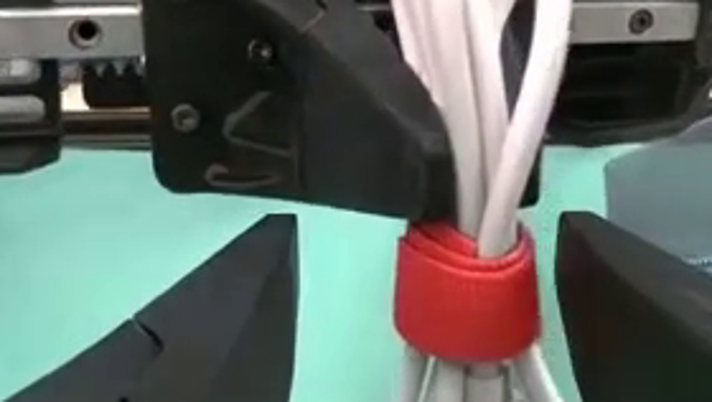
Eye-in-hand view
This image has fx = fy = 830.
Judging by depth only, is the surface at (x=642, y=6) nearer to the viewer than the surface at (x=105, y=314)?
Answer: yes
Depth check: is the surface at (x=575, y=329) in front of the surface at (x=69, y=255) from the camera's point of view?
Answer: yes
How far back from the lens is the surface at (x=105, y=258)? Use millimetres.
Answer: roughly 475 millimeters
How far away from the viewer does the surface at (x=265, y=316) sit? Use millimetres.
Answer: roughly 83 millimeters
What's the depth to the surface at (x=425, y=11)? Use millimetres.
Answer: roughly 97 millimeters
